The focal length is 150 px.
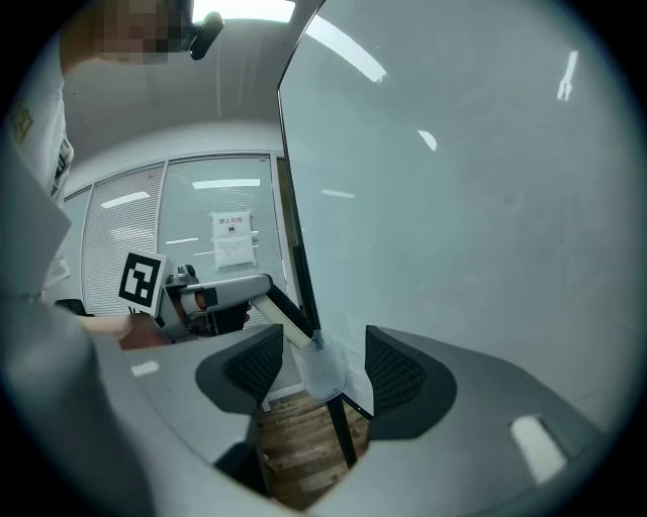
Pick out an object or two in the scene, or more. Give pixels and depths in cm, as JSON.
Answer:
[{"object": "box", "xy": [320, 379], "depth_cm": 18.7}]

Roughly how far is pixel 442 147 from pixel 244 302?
0.23 m

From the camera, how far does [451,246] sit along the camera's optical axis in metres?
0.09

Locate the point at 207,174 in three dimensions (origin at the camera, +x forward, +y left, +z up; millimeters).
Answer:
(1113, 1065, 757)

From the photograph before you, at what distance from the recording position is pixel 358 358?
190 mm

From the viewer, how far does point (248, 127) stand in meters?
1.31

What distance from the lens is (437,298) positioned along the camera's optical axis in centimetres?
9.9

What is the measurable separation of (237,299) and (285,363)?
4.452 ft

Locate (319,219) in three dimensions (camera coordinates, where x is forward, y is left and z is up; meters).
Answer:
(0.231, 0.005, 0.056)

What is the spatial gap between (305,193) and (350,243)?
141 mm

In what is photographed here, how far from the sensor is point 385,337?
7.4cm

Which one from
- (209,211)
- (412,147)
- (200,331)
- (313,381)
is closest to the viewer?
(412,147)

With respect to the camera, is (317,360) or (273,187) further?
(273,187)

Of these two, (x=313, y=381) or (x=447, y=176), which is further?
(x=313, y=381)

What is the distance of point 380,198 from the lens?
0.435 ft

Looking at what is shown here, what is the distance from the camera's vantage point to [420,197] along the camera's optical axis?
0.10m

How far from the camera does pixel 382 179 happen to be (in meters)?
0.13
